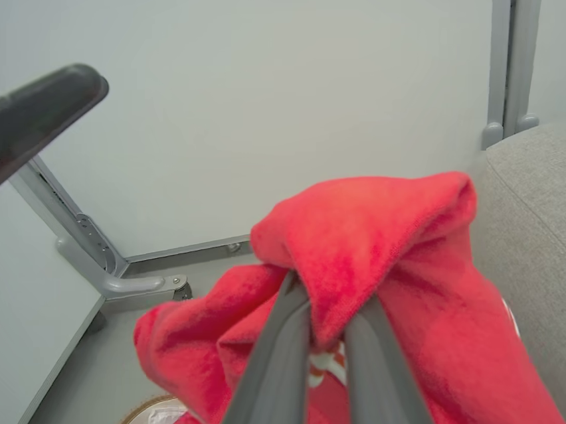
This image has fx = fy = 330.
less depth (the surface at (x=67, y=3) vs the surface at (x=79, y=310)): The surface at (x=67, y=3)
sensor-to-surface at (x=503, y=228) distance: 12.3in
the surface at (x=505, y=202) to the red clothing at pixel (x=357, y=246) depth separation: 9.3in
